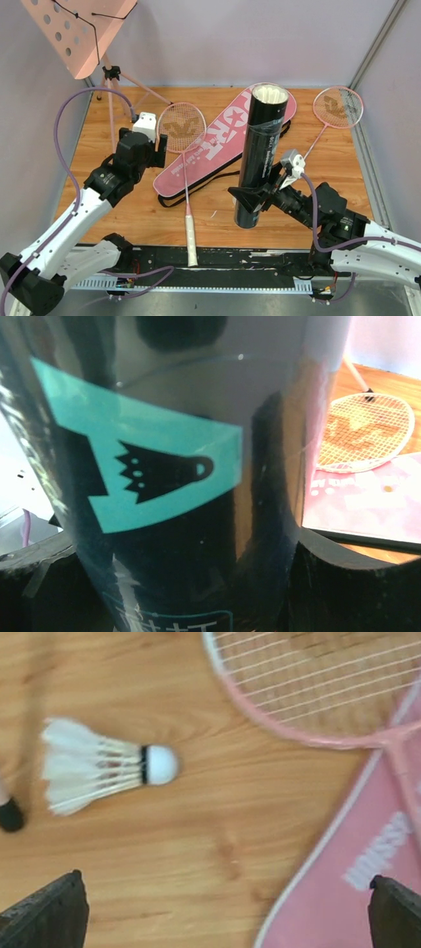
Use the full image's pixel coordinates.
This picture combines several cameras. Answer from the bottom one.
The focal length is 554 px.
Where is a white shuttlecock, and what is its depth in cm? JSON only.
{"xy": [97, 763], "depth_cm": 35.1}
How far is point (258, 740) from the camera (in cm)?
38.2
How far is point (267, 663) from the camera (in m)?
0.37
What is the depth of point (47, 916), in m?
0.11
